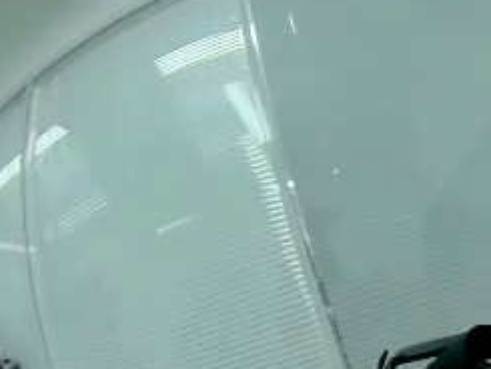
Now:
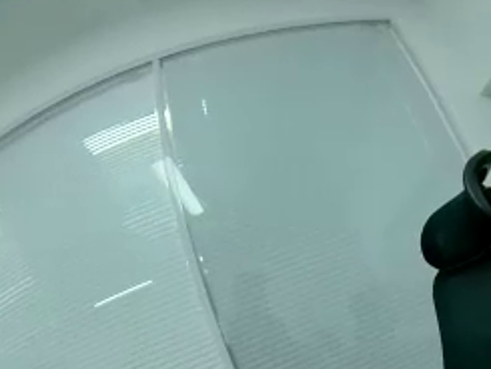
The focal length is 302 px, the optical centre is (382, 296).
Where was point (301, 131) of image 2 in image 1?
[389, 36]
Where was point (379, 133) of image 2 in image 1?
[470, 43]
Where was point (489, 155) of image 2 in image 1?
out of view
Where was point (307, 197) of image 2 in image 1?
[395, 98]
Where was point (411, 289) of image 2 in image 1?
out of view
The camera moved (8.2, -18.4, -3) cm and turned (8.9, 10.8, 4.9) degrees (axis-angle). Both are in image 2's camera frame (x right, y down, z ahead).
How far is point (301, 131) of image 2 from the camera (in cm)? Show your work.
Same point in image 1: (389, 36)
Lens distortion: too large to triangulate
Estimated depth ≈ 117.1 cm
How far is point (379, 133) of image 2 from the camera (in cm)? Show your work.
Same point in image 1: (470, 43)
Lens distortion: too large to triangulate
Estimated depth ≈ 126.0 cm
